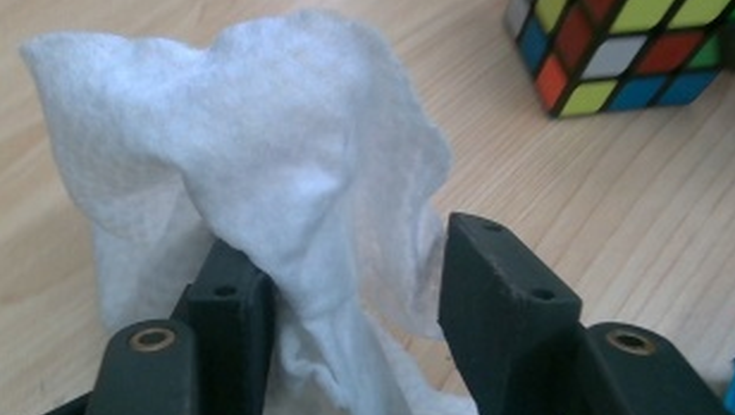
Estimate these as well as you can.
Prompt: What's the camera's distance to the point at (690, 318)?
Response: 16.2 cm

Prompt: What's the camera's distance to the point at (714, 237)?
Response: 17.8 cm

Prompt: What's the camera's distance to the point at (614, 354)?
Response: 6.8 cm

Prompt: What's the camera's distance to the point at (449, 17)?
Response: 22.3 cm

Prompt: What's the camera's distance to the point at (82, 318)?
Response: 14.4 cm

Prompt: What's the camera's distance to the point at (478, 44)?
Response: 21.6 cm

